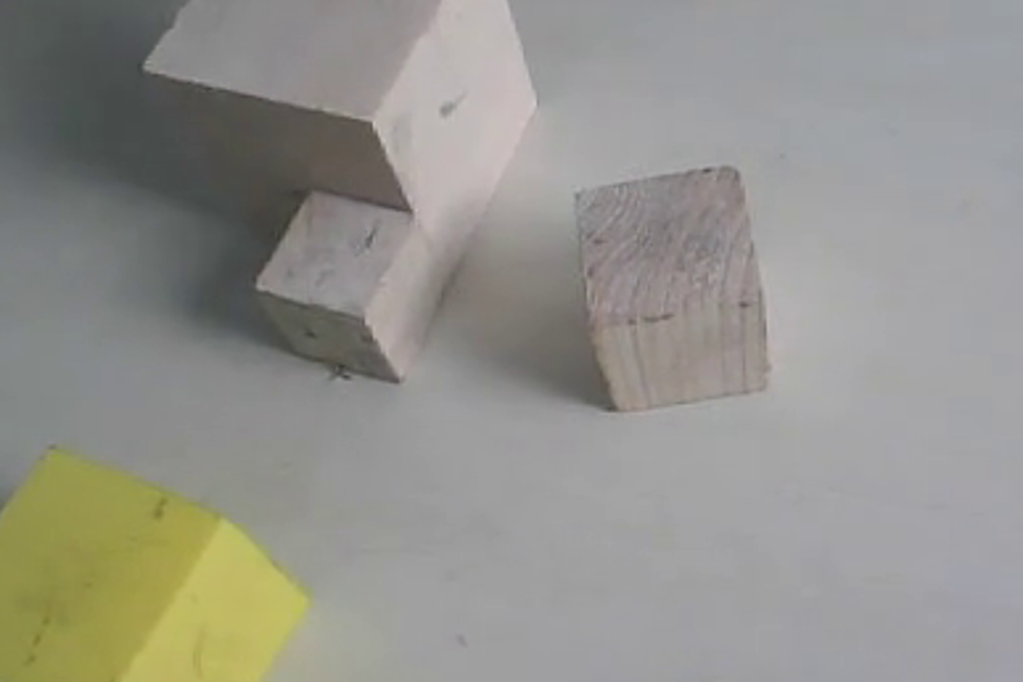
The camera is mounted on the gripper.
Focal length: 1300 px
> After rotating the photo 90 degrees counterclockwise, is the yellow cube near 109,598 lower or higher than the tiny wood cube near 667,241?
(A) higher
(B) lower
B
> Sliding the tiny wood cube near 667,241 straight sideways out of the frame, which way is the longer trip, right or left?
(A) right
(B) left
B
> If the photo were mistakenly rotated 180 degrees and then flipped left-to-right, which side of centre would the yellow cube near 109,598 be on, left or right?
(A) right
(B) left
B
